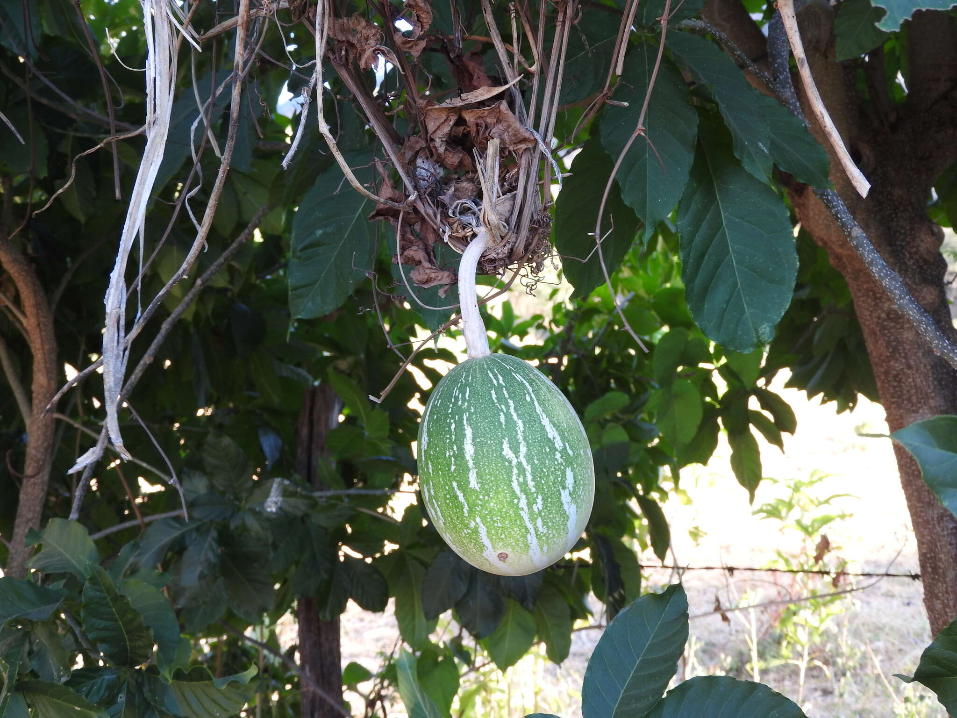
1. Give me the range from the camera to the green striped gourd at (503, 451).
Approx. 816 mm.
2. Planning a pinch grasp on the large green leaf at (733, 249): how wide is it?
Approx. 96 mm.
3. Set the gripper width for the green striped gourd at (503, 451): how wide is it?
Approx. 121 mm.
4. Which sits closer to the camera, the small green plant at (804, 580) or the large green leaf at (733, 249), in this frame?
The large green leaf.
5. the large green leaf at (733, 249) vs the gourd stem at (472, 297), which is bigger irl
The large green leaf.
